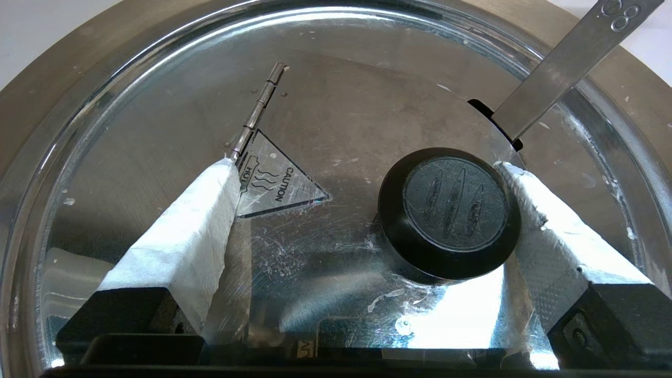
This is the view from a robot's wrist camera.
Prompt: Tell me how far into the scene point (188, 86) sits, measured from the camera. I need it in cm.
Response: 14.7 centimeters or so.

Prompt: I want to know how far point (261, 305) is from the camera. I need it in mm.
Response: Roughly 88 millimeters from the viewpoint.

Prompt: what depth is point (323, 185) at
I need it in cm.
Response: Approximately 11.9 centimeters.

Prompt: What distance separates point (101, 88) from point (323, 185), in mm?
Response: It comes to 104 millimeters.

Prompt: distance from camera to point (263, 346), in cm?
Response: The depth is 8.5 centimeters.

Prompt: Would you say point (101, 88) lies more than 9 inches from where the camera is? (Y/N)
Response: N

